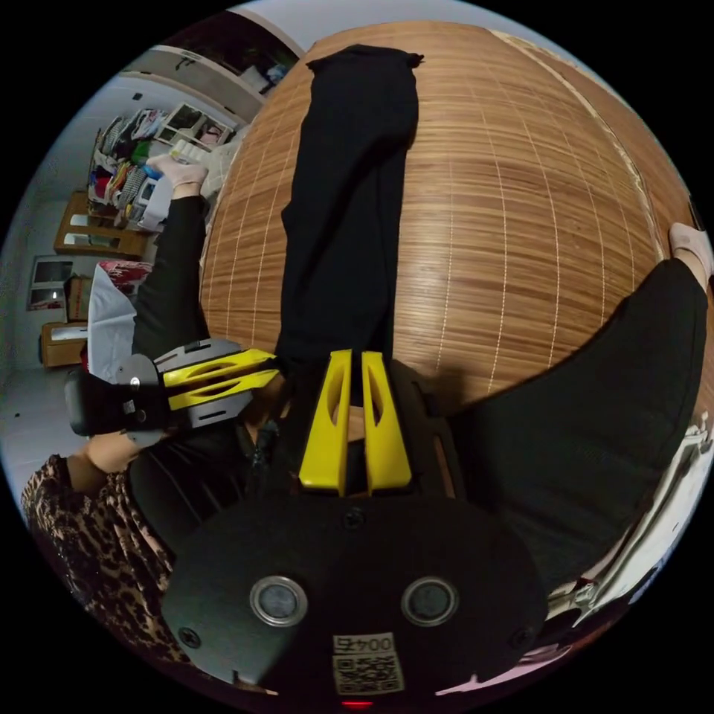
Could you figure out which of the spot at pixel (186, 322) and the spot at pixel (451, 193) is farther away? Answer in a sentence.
The spot at pixel (186, 322) is further away.
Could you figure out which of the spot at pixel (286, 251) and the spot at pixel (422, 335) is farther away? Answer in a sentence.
The spot at pixel (286, 251) is further away.
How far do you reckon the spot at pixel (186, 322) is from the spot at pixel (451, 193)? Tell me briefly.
Somewhere around 0.492m.
